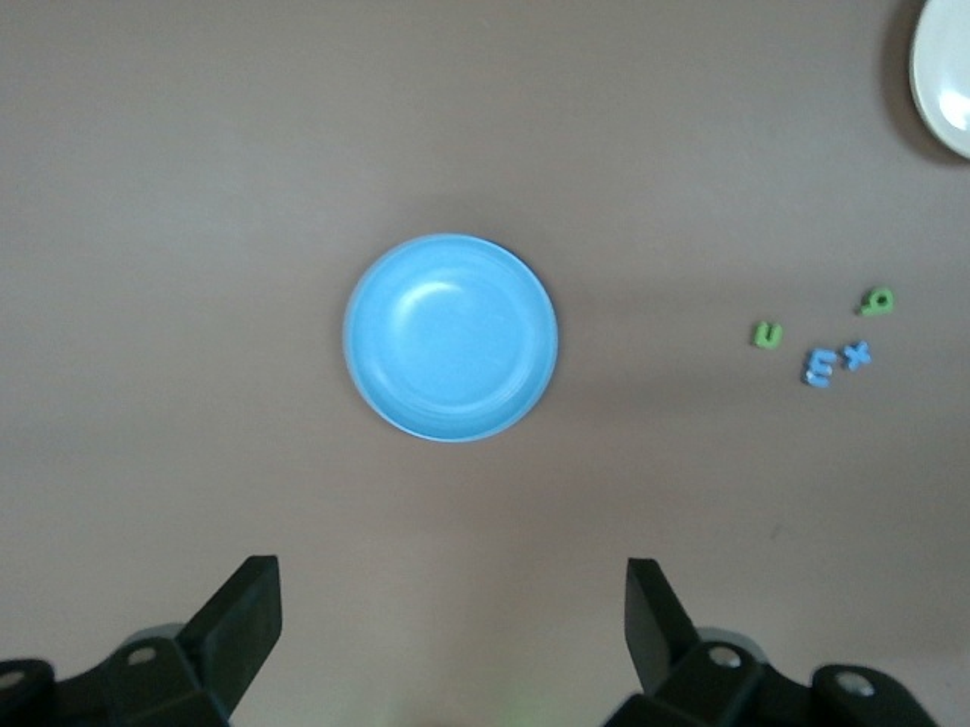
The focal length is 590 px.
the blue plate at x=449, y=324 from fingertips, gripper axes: Left 3.0 centimeters, up 7.0 centimeters and forward 42.2 centimeters
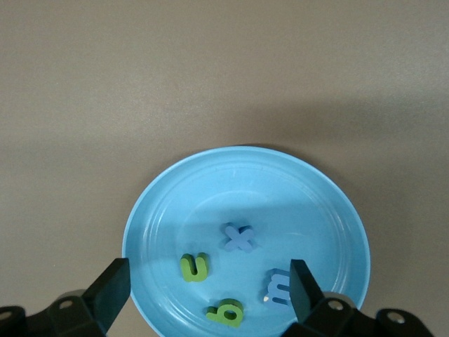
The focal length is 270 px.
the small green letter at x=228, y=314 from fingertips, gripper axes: Right 1.2 centimeters, down 7.8 centimeters and forward 8.1 centimeters
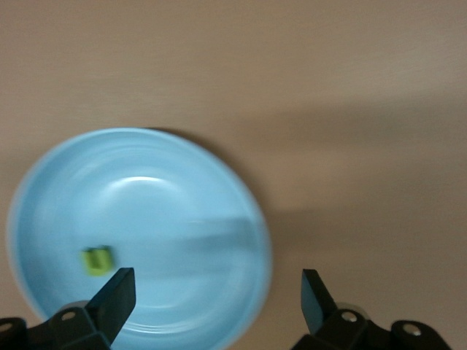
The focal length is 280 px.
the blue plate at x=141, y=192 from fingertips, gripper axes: Left 6.5 centimeters, up 4.5 centimeters and forward 6.6 centimeters
